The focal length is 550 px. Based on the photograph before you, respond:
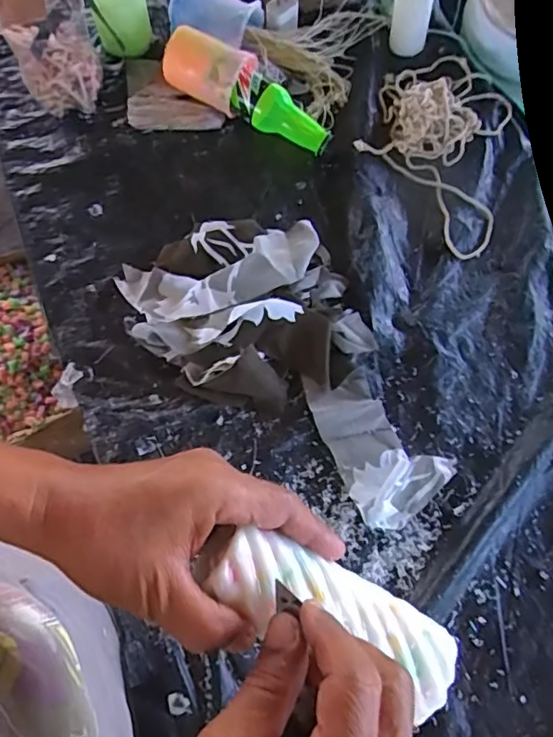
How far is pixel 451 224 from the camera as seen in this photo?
0.635 metres

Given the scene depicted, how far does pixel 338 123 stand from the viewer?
681 mm

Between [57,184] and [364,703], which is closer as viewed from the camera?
[364,703]

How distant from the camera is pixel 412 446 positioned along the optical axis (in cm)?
54.7

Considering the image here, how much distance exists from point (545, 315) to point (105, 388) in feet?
1.555

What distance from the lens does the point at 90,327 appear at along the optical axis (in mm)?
583

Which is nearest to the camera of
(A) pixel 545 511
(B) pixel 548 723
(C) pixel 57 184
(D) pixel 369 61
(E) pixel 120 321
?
(B) pixel 548 723

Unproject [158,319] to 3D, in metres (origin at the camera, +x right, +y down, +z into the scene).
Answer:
(-0.124, -0.052, 0.576)

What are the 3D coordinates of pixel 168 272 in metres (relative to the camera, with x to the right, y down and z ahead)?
(-0.118, -0.105, 0.599)

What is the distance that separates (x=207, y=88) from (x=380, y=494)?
0.509 metres

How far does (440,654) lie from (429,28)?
768 mm

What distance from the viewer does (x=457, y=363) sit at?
1.880 ft

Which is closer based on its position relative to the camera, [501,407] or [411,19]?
[501,407]

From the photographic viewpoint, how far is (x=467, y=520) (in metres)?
0.518

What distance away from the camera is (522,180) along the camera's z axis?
2.165 ft

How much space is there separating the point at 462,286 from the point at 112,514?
0.483 meters

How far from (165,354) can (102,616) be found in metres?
0.249

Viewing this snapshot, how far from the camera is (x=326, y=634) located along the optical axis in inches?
8.98

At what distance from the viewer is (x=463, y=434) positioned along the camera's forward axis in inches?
21.78

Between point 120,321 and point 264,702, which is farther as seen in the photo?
point 120,321

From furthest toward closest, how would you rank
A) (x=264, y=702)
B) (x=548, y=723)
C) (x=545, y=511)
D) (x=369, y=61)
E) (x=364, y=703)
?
1. (x=369, y=61)
2. (x=545, y=511)
3. (x=548, y=723)
4. (x=264, y=702)
5. (x=364, y=703)

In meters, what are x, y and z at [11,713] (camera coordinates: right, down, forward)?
(-0.125, 0.163, 0.259)

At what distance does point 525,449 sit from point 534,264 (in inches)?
8.41
